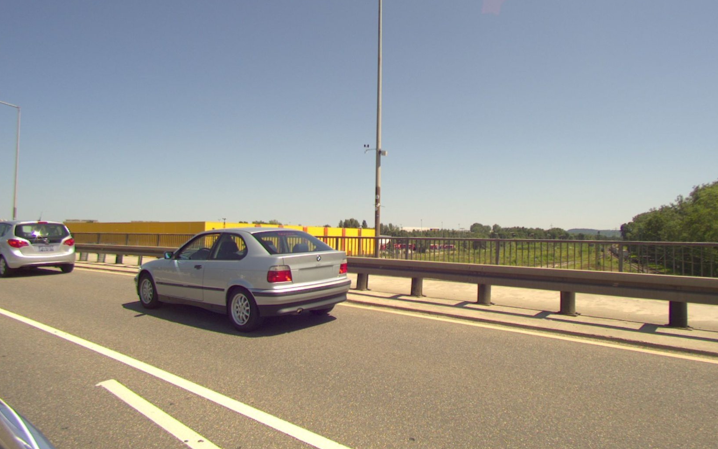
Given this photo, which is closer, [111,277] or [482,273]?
[482,273]

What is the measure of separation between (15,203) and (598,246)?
3166 centimetres

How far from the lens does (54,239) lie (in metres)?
12.6

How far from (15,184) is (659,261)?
3266 cm

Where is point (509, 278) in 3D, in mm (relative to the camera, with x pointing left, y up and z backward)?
(-2300, -797, -6585)

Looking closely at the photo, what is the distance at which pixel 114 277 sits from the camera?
12.6 metres

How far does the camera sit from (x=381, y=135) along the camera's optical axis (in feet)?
40.8

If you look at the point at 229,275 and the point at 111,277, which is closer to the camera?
the point at 229,275

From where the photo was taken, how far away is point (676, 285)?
5247 mm

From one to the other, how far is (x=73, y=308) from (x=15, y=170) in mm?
25414

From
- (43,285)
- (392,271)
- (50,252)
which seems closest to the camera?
(392,271)

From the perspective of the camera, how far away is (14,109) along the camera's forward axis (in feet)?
88.9

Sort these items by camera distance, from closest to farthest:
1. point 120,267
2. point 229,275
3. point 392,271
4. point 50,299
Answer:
point 229,275
point 392,271
point 50,299
point 120,267

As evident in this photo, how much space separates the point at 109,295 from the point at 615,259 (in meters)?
10.2

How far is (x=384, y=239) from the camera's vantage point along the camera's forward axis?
11.8 metres

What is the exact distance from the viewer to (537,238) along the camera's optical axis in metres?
9.11

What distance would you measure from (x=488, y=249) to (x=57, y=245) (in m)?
11.7

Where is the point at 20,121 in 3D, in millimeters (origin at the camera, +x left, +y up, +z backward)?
(20804, 6152, -27487)

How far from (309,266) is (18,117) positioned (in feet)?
100

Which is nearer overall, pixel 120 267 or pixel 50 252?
pixel 50 252

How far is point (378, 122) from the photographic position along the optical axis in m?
12.5

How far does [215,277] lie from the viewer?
6.18 meters

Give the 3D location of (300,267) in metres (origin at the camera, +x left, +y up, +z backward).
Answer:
(0.68, -0.49, -5.23)
